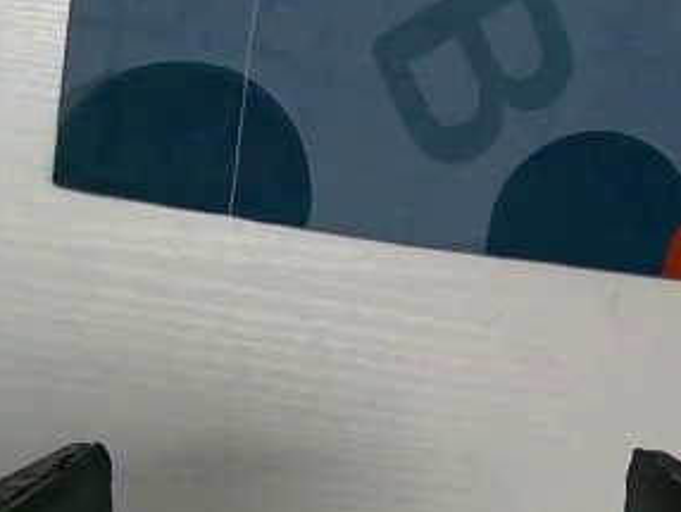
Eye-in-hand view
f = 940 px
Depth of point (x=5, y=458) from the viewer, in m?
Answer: 0.274 metres
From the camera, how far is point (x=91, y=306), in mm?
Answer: 274 millimetres
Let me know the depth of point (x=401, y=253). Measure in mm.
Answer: 287 millimetres
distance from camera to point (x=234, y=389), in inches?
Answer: 11.1 inches
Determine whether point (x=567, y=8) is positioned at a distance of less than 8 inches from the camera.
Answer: no
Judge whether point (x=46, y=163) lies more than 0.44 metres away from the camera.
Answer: no
